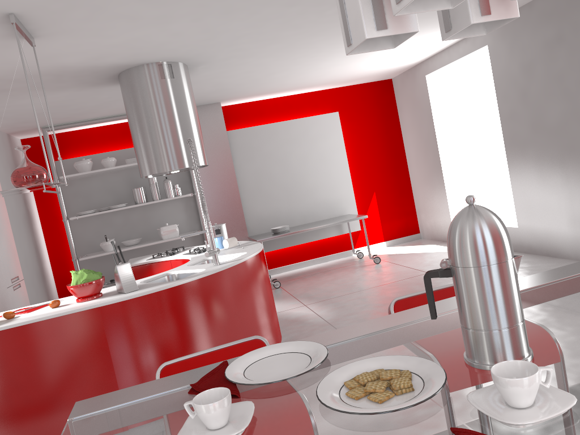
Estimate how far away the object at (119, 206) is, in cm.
634.4
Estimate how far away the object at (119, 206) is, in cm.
634.3
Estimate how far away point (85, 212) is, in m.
6.25
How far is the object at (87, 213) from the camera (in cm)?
627.3
